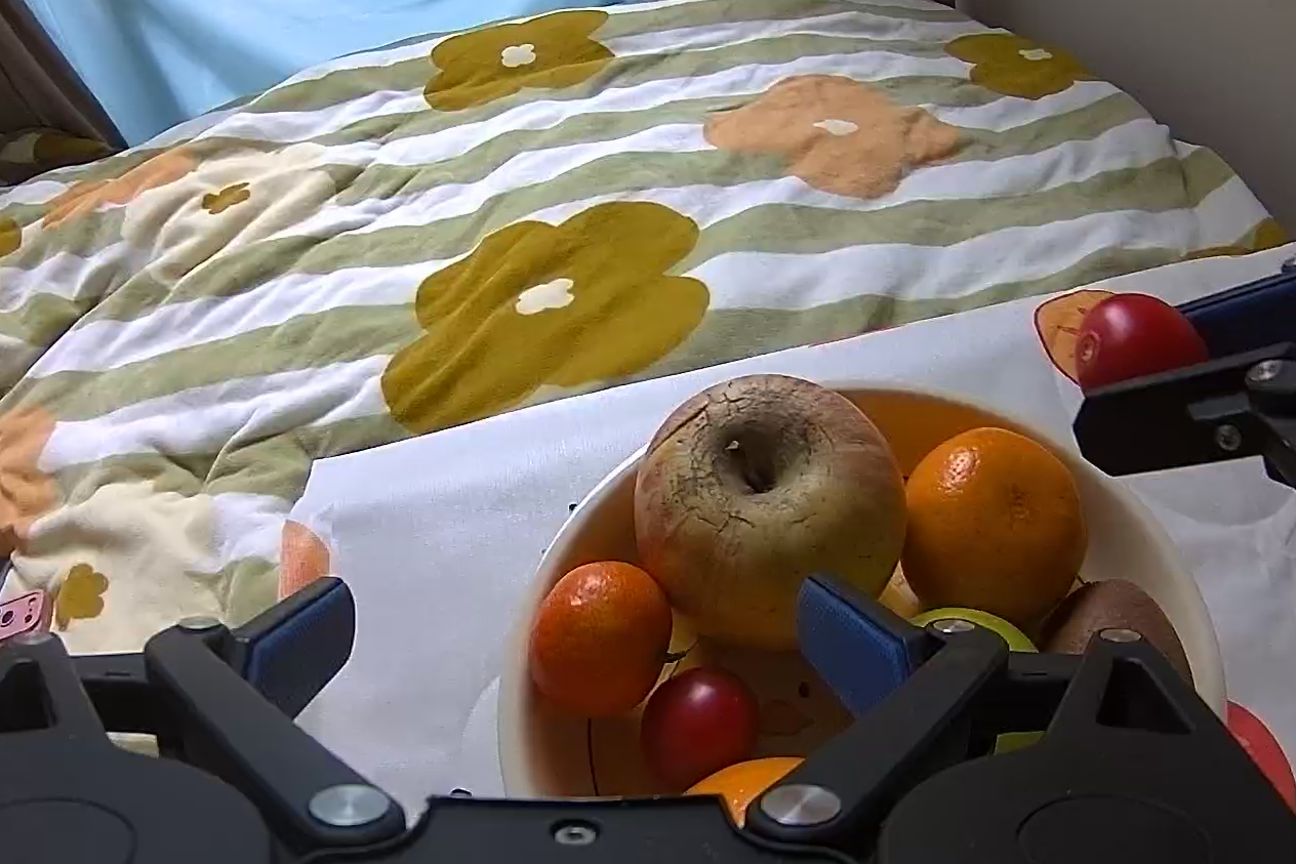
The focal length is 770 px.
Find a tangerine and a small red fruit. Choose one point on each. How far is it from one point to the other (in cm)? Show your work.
Tangerine: pixel (601, 635), depth ~ 17.4 cm
Small red fruit: pixel (698, 710), depth ~ 17.0 cm
Offset across the image ~ 2.9 cm
Depth offset = 17.4 - 17.0 = 0.4 cm
Straight-line distance = sqrt(offset across the image**2 + depth offset**2) = sqrt(2.9**2 + 0.4**2) = 2.9 cm
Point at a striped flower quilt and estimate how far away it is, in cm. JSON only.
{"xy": [545, 194], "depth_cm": 73.3}
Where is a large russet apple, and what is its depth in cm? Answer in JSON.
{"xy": [767, 510], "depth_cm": 17.2}
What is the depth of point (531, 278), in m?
0.647
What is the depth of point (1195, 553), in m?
0.205
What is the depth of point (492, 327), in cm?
60.7
